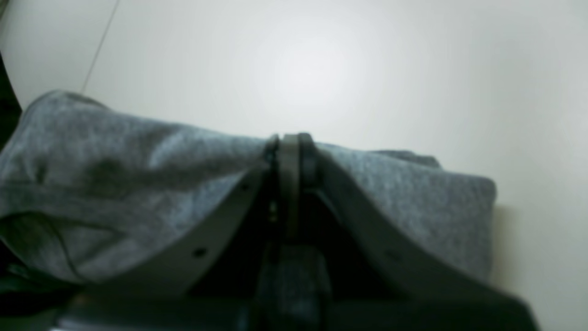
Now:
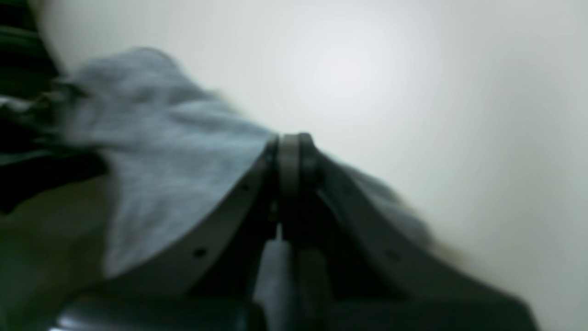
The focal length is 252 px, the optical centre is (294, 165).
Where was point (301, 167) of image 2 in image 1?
on the gripper
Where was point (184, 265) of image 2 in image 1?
on the gripper
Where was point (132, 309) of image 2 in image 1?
on the gripper
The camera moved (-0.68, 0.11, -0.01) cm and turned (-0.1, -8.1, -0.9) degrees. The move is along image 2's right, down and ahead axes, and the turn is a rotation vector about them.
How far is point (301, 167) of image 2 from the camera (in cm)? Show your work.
Same point in image 1: it moves with the camera, so can't triangulate
Depth ≈ 9.5 cm
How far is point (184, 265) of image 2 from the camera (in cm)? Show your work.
Same point in image 1: it moves with the camera, so can't triangulate
Depth ≈ 5.3 cm
